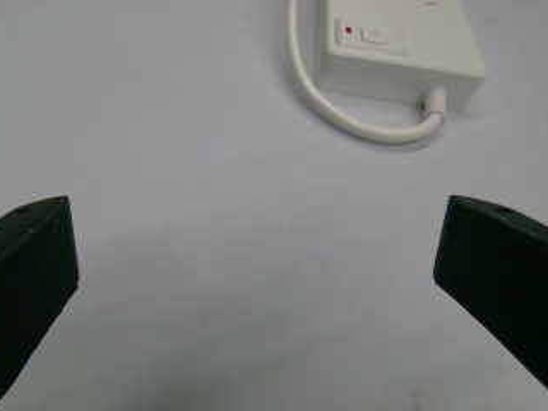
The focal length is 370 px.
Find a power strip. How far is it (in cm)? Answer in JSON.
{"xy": [396, 45], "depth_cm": 20.0}
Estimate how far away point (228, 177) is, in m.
0.171
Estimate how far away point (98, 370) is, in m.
0.121
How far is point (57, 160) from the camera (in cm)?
17.0
